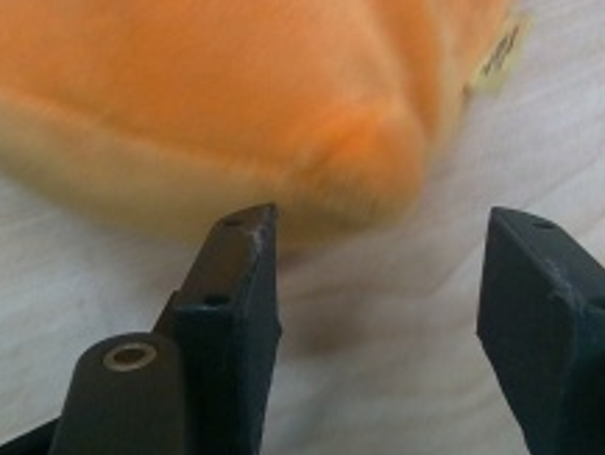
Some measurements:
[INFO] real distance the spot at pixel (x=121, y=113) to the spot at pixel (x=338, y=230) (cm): 6.9
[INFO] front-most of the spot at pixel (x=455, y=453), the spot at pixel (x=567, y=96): spot at pixel (x=455, y=453)
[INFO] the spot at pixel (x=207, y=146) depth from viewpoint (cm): 16.6
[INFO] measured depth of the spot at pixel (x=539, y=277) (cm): 8.3
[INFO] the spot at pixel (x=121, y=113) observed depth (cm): 17.0
